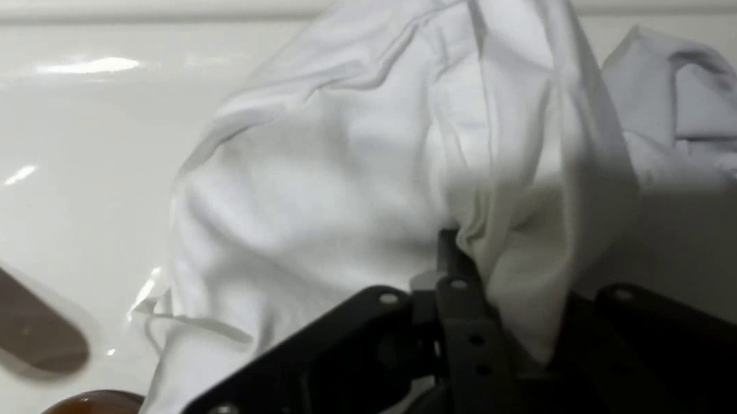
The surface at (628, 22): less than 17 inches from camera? Yep.
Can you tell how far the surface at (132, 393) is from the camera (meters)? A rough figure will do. 0.27 meters.
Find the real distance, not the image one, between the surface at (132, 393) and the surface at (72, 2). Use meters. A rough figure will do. 0.19 meters.
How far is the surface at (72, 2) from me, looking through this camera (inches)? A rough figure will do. 9 inches.
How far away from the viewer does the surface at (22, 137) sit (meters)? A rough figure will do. 0.22 meters.
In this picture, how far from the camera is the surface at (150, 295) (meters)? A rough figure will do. 0.25 meters.
